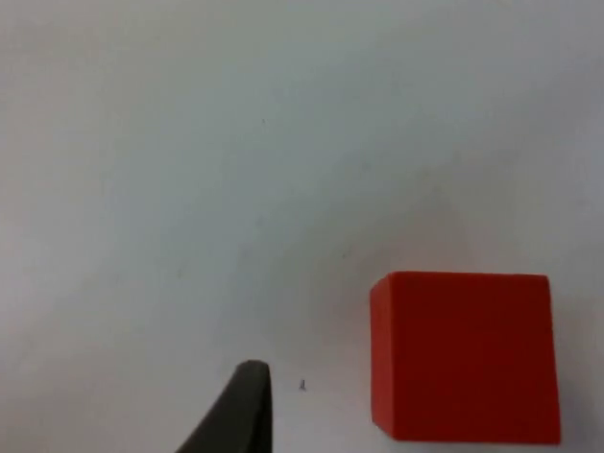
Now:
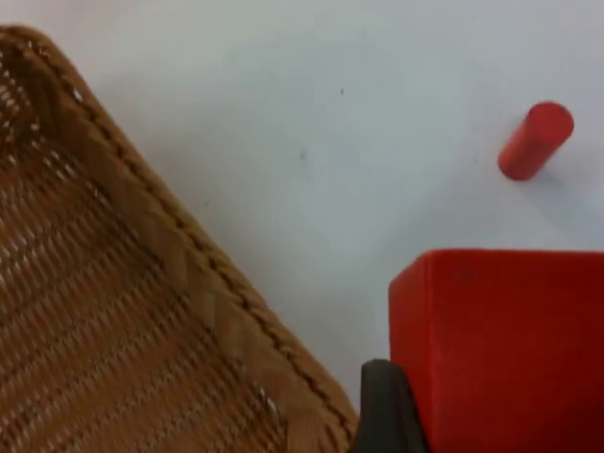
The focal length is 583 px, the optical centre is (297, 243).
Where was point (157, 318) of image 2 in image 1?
out of view
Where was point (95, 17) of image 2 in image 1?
out of view
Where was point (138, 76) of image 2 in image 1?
out of view
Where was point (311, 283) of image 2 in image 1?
out of view
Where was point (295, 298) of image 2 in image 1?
out of view
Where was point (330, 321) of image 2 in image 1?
out of view
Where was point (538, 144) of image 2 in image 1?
out of view
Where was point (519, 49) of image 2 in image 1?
out of view
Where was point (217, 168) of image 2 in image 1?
out of view
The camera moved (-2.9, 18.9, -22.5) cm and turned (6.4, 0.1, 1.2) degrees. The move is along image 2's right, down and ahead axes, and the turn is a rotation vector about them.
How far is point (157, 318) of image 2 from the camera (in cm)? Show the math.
Same point in image 1: out of view, so can't triangulate
Depth ≈ 37.2 cm
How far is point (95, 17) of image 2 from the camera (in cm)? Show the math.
Same point in image 1: out of view, so can't triangulate
Depth ≈ 45.6 cm
